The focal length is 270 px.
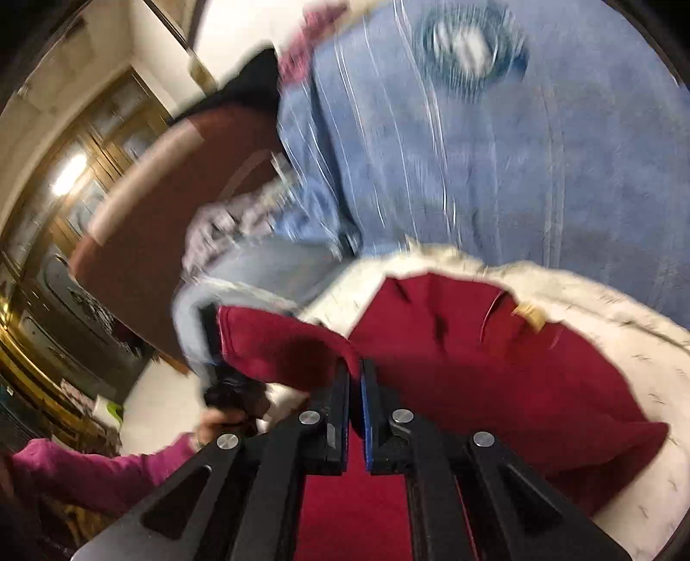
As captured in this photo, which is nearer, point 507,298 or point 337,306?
point 507,298

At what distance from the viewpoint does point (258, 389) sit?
276mm

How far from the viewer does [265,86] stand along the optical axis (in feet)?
1.829

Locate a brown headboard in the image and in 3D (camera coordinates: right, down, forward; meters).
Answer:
[172,215], at (-0.481, -0.217, 0.572)

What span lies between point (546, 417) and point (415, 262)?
0.978ft

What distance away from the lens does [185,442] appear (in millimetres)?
253

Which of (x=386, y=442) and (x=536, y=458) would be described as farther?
(x=536, y=458)

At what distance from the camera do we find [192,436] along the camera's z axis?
0.262 m

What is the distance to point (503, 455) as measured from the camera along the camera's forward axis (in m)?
0.054

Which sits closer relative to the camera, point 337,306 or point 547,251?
point 547,251

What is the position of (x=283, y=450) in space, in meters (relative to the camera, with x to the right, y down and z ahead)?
(-0.018, 0.042, 0.062)

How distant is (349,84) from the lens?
339mm

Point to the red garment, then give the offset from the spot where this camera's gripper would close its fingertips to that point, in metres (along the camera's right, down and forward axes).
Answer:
(474,367), offset (0.130, 0.039, 0.122)

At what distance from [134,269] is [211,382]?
0.556 metres

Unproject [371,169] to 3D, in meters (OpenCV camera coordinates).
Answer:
(0.037, -0.216, 0.416)

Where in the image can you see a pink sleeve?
(99, 470)

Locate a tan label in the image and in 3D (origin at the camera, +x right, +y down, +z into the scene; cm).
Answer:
(530, 314), at (20.5, 2.1, 25.0)

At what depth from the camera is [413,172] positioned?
1.155ft

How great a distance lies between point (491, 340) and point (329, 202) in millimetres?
405

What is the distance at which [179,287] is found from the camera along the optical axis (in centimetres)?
63.8

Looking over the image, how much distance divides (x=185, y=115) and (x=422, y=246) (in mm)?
737
